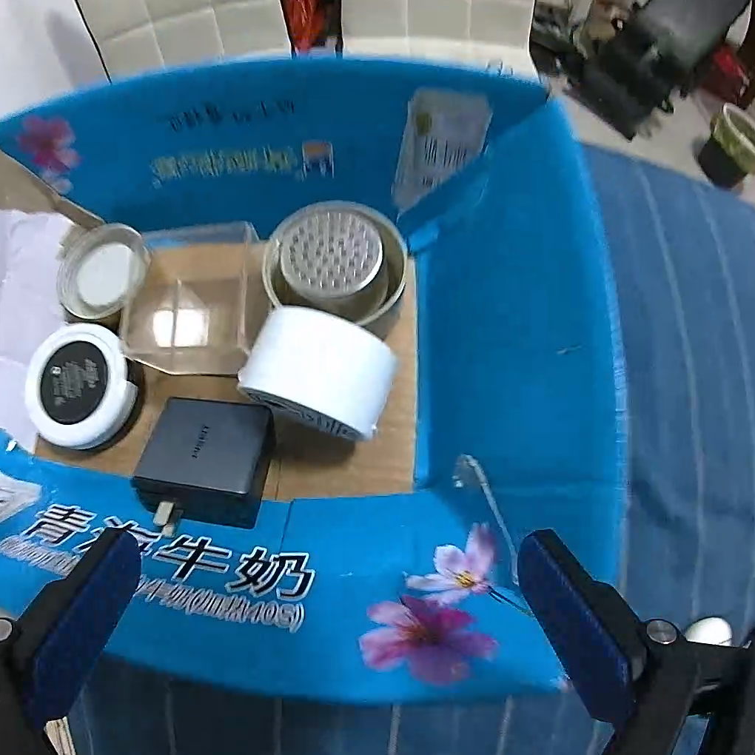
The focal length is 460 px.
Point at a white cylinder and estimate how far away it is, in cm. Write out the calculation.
Location: (320, 374)
Edges: (254, 344), (386, 397)
Span in pixels = √((386 − 254)² + (397 − 344)²) = 142 px
True span ≈ 5.5 cm
Distance from the camera = focal length × true span / span in pixels = 460 × 5.5 / 142 = 17.8 cm
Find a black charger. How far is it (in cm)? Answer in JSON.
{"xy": [207, 460], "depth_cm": 18.5}
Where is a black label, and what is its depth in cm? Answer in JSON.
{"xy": [78, 386], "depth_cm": 21.2}
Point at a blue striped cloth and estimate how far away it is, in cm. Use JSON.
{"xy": [702, 381], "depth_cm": 21.7}
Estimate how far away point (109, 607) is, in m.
0.087
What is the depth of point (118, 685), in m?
0.205
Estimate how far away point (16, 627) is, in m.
0.062
